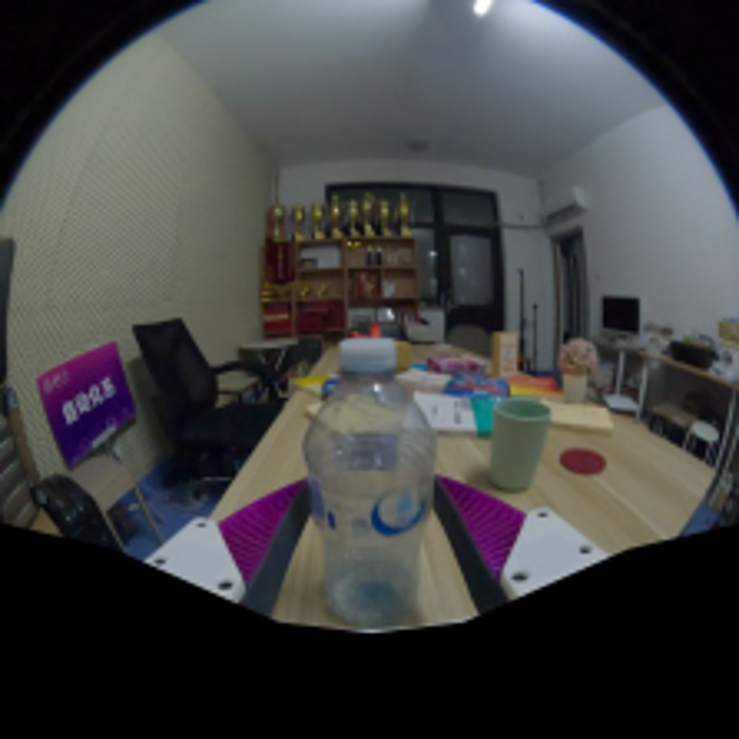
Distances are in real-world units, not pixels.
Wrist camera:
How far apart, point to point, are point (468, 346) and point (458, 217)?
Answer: 187 cm
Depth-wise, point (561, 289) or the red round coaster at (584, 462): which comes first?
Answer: The red round coaster at (584, 462)
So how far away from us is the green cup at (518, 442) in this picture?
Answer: 31 cm
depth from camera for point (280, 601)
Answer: 17 cm
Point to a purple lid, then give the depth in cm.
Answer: Not in frame
